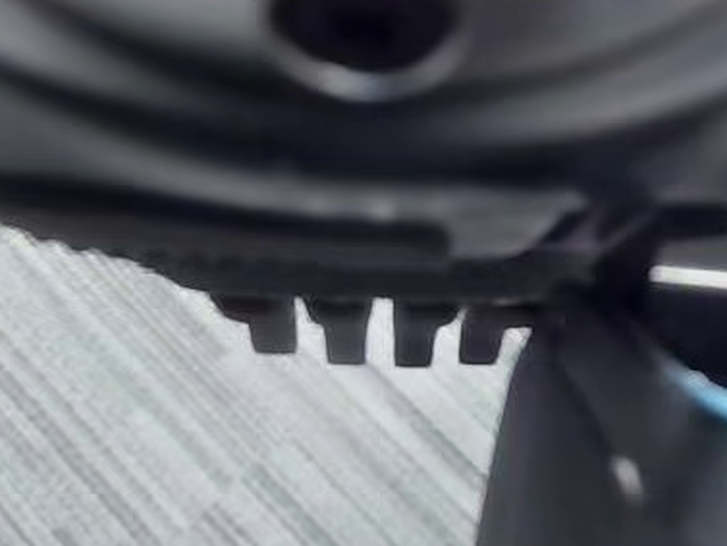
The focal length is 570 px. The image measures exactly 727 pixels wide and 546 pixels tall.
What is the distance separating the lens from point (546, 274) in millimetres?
58

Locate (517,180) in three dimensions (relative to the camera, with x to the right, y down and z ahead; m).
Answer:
(0.012, -0.007, 0.048)

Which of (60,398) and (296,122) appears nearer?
(296,122)

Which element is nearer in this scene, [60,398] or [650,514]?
[650,514]

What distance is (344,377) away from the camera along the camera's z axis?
49.7 cm

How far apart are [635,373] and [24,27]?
52 millimetres

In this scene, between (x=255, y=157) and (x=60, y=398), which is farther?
(x=60, y=398)

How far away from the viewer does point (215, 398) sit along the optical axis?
0.466 m

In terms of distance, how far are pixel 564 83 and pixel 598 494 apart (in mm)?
33

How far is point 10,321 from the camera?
47.0cm

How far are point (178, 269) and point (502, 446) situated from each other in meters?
0.044

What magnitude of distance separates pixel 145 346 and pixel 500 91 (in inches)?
18.82

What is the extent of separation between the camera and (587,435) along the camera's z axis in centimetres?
4.9

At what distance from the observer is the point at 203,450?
44.2cm

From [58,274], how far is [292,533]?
0.286 metres

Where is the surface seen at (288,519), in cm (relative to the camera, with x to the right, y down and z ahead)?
(-5.9, 19.1, 42.3)

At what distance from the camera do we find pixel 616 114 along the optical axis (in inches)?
1.82

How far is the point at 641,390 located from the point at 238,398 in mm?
452

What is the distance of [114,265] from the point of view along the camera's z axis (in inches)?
20.18

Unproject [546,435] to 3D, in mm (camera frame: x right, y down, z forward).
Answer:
(18, 16, 54)

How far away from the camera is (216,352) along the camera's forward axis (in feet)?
1.600
